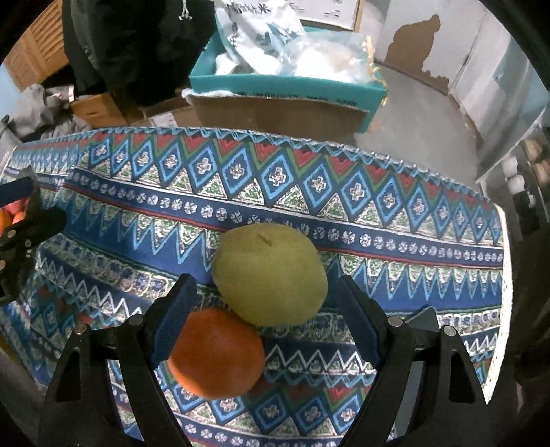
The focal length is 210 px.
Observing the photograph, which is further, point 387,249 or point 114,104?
point 114,104

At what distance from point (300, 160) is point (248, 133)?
5.8 centimetres

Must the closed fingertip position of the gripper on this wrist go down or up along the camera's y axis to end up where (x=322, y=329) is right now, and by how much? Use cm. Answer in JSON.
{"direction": "down", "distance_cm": 5.2}

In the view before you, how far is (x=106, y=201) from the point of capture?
180 millimetres

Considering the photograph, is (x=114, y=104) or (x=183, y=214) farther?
(x=114, y=104)

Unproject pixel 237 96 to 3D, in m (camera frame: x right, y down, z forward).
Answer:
(-0.050, -0.217, 0.317)

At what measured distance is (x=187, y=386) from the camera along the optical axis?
0.101 meters

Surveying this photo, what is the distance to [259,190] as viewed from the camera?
0.603 feet

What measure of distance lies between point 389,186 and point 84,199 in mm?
319

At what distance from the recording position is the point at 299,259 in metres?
0.113

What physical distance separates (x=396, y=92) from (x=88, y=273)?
1.388 metres

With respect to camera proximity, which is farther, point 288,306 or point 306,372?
point 306,372

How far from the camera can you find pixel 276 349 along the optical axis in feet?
0.495

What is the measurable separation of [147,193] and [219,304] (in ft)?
0.416

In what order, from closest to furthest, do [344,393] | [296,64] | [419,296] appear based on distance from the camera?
1. [344,393]
2. [419,296]
3. [296,64]

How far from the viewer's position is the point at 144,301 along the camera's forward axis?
15.8 cm

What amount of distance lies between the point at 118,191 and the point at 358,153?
248 mm

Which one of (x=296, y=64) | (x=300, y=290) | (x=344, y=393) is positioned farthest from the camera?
(x=296, y=64)

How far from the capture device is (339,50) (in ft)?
0.876

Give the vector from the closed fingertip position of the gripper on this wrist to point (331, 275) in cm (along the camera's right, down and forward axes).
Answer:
(5.4, 0.8, 4.0)

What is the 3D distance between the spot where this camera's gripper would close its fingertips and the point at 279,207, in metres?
0.072

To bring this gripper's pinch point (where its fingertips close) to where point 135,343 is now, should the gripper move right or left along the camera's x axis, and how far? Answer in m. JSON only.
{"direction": "left", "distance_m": 0.049}

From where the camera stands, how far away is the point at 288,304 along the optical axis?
111 mm

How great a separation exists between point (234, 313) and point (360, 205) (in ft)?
0.451

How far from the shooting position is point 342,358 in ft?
0.476

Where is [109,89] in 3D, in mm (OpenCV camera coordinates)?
(-403, -341, 352)

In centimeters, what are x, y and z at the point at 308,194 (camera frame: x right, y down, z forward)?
(3.7, -2.4, 17.9)
